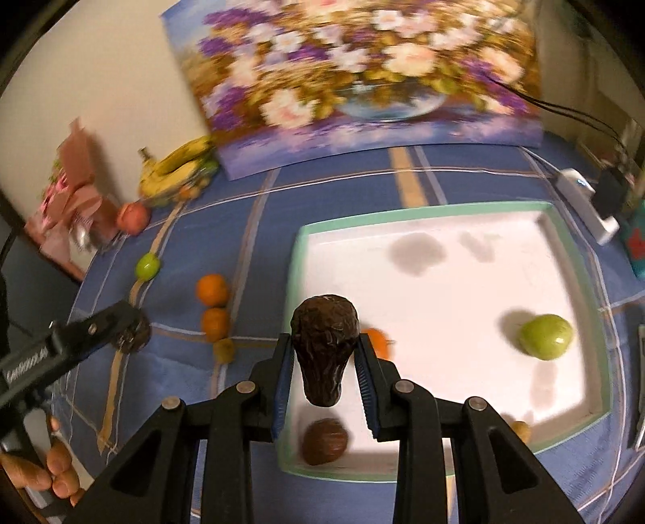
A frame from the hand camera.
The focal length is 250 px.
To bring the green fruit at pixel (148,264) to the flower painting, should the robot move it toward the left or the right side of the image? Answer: right
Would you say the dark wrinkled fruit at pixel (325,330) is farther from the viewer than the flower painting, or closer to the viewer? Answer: closer
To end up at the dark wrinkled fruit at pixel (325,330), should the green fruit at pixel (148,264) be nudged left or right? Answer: right
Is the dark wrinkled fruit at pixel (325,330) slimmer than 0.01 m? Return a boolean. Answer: False
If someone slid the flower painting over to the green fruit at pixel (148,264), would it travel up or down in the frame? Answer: down
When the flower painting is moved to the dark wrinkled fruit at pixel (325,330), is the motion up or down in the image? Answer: down
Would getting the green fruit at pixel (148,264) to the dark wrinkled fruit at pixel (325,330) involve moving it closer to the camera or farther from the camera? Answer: closer
